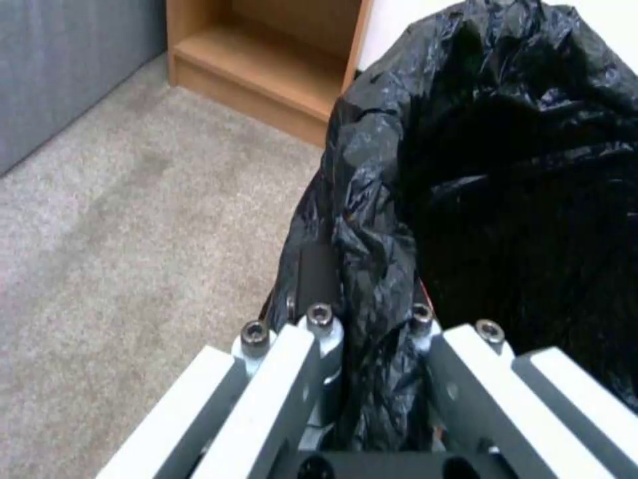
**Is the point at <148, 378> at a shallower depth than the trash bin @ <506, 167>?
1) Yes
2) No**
2)

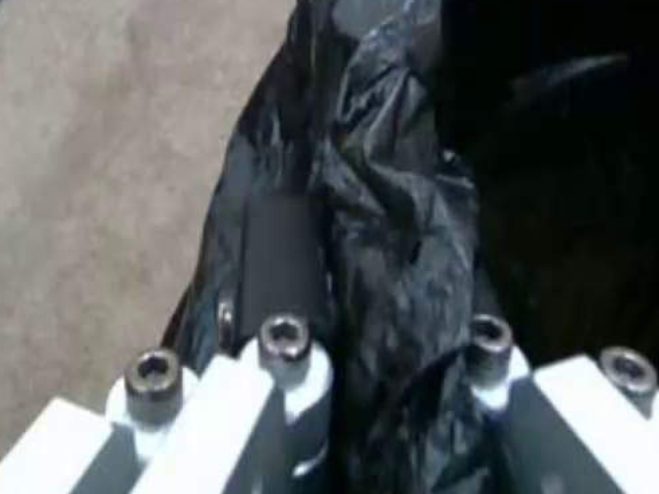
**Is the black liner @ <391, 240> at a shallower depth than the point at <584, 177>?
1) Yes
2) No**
1)

